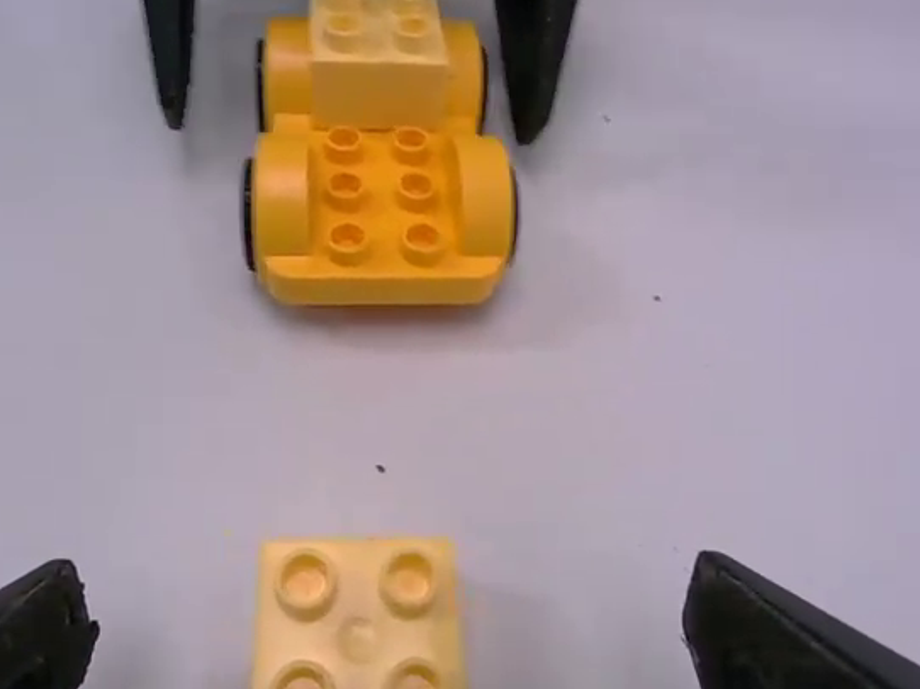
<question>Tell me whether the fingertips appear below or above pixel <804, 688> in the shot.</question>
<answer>Above.</answer>
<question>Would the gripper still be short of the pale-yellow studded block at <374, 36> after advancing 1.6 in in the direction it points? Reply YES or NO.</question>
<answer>YES</answer>
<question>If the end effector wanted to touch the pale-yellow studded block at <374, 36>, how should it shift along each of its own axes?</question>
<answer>0.3 cm left / 7.1 cm up / 10.4 cm forward.</answer>
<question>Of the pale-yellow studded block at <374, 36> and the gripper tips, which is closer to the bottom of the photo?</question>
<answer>The gripper tips.</answer>
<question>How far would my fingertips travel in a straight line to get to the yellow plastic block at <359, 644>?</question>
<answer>Approximately 1.1 cm.</answer>
